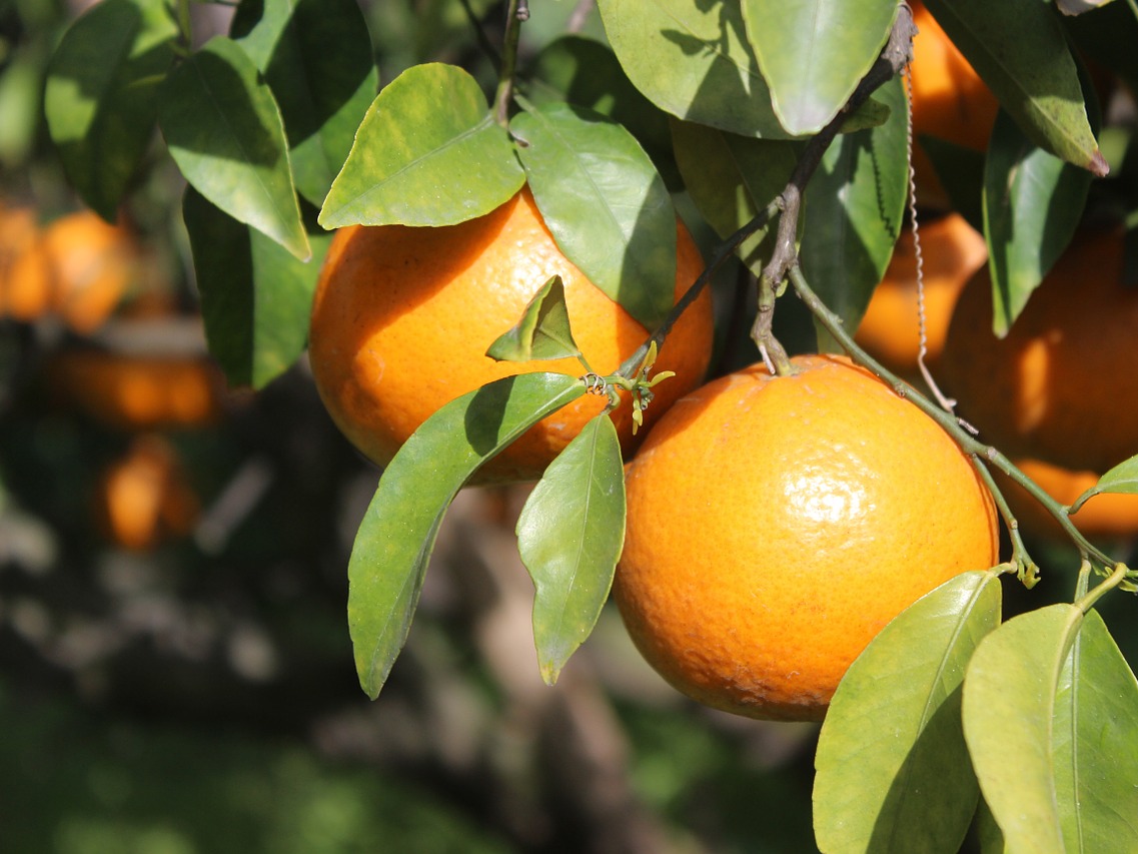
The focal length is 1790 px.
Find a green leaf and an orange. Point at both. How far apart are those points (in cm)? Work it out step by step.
Green leaf: at (426, 504), depth ≈ 31.6 cm
Orange: at (456, 314), depth ≈ 34.2 cm
Difference across the image ≈ 3.5 cm
Depth difference = 34.2 - 31.6 = 2.6 cm
Distance = √(difference across the image² + depth difference²) = √(3.5² + 2.6²) = 4.4 cm
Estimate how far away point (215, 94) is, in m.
0.360
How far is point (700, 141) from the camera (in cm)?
35.6
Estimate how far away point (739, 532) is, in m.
0.325
